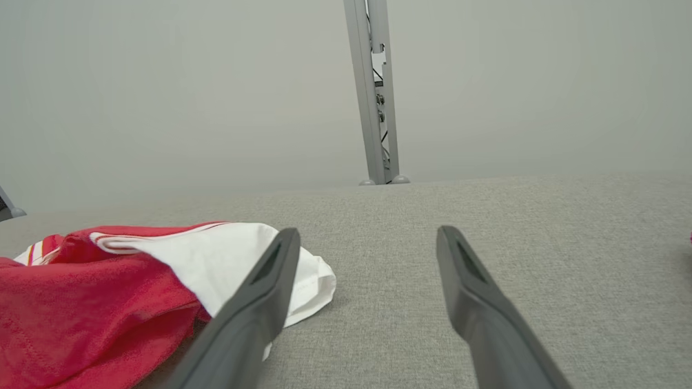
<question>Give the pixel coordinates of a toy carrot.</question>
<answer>Can't see any toy carrot</answer>
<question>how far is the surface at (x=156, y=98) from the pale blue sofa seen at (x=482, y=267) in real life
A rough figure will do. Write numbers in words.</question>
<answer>Pale blue sofa not found</answer>
